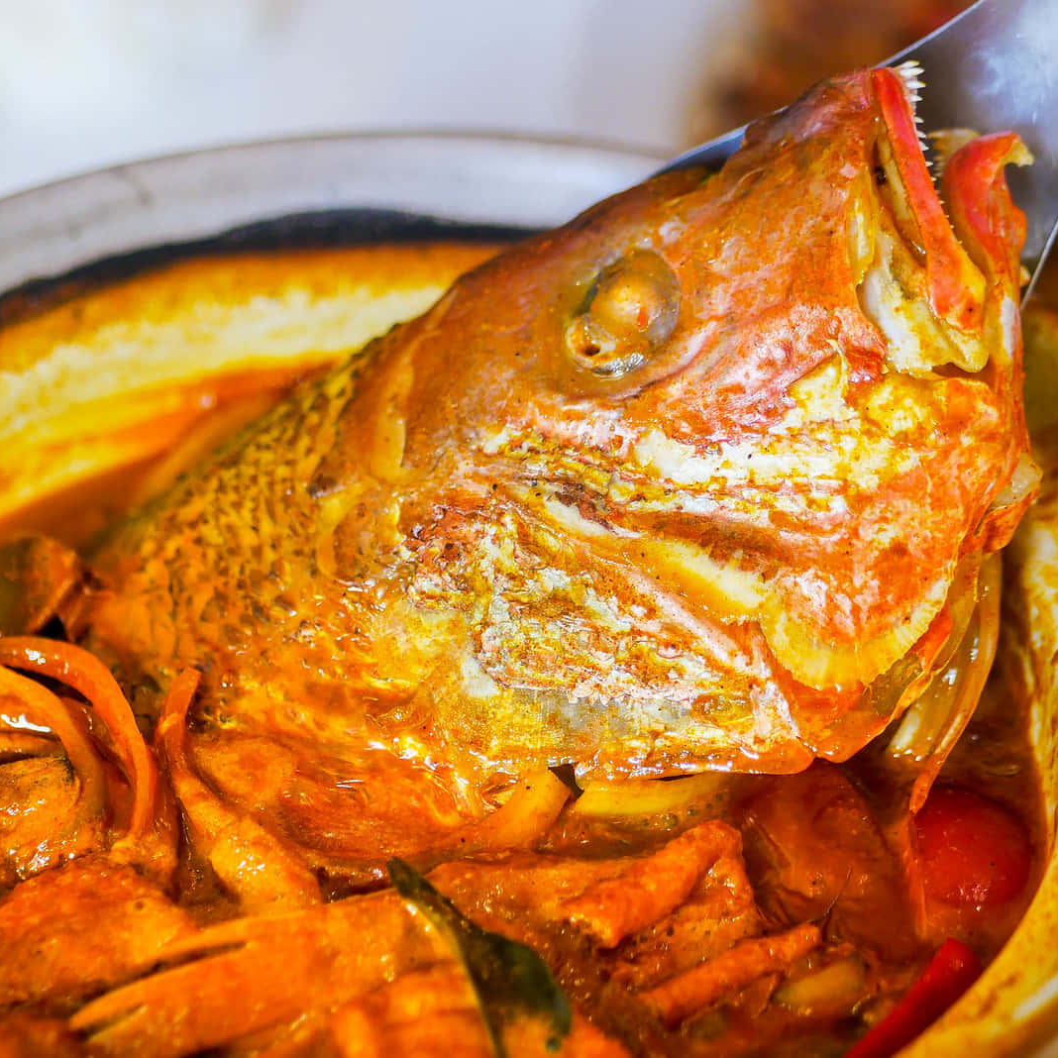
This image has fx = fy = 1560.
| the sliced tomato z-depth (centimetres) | 32.2 |
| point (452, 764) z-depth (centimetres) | 32.2 |
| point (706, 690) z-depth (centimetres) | 30.2 |
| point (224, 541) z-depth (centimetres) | 34.6 |
